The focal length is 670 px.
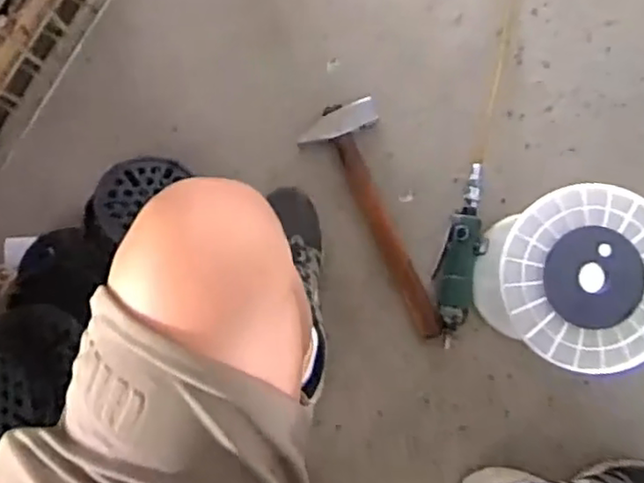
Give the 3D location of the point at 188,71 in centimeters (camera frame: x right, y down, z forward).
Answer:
(-18.3, -23.4, 92.9)

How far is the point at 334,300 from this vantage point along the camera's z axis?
0.880m

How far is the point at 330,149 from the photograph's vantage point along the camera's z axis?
0.906 metres

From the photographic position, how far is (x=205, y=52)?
928 mm

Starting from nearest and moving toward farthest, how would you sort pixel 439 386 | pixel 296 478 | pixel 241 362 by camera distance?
pixel 241 362 < pixel 296 478 < pixel 439 386

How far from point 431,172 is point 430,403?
0.995 feet

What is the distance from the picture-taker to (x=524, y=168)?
88.9 centimetres

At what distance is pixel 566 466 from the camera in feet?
2.915

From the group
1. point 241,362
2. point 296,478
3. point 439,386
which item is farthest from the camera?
point 439,386

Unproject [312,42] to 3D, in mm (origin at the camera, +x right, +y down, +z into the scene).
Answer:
(-12, -271, 916)

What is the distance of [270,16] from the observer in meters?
0.925

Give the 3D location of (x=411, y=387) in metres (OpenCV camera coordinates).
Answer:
(0.116, 0.190, 0.874)

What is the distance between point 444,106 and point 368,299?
279 millimetres

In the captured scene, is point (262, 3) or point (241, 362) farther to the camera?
point (262, 3)

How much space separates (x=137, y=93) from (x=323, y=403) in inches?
19.16

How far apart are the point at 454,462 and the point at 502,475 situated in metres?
0.064

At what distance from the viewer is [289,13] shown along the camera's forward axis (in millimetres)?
921

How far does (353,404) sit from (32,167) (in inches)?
20.59

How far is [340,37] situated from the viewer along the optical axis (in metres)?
0.912

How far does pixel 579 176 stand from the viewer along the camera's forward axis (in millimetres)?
889

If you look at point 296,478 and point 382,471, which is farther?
point 382,471

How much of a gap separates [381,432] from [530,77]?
51.2 cm
